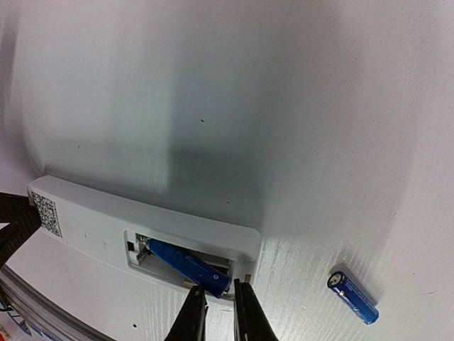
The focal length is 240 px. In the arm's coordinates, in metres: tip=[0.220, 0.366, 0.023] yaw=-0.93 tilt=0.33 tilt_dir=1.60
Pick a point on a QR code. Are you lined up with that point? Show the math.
QR code: pixel (45, 205)
Spot straight below the gripper: (222, 290)
Gap right in the picture ≈ -0.111 m
Gap up in the picture ≈ 0.024 m
Picture right, in the arm's axes = (cos(yaw), sin(yaw)) = (cos(-0.93), sin(-0.93)) = (0.598, -0.802)
Picture up, in the arm's axes = (-sin(yaw), cos(yaw)) = (0.802, 0.598)
Move = gap right × picture right + gap up × picture up = -0.111 × (0.598, -0.802) + 0.024 × (0.802, 0.598) = (-0.047, 0.103) m
Goal = tip + move = (0.220, 0.366) + (-0.047, 0.103) = (0.173, 0.469) m
Length of the move = √((-0.047)² + 0.103²) = 0.113 m
Lined up (within 0.02 m)? 0.113 ≥ 0.02, so no
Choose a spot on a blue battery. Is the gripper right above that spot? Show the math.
Blue battery: pixel (339, 283)
Spot straight below the gripper: (222, 290)
Gap right in the picture ≈ 0.053 m
Gap up in the picture ≈ -0.004 m
Picture right, in the arm's axes = (cos(yaw), sin(yaw)) = (cos(-0.93), sin(-0.93)) = (0.598, -0.802)
Picture up, in the arm's axes = (-sin(yaw), cos(yaw)) = (0.802, 0.598)
Move = gap right × picture right + gap up × picture up = 0.053 × (0.598, -0.802) + (-0.004) × (0.802, 0.598) = (0.028, -0.045) m
Goal = tip + move = (0.220, 0.366) + (0.028, -0.045) = (0.248, 0.321) m
Length of the move = √(0.028² + (-0.045)²) = 0.053 m
Lined up (within 0.02 m)? 0.053 ≥ 0.02, so no
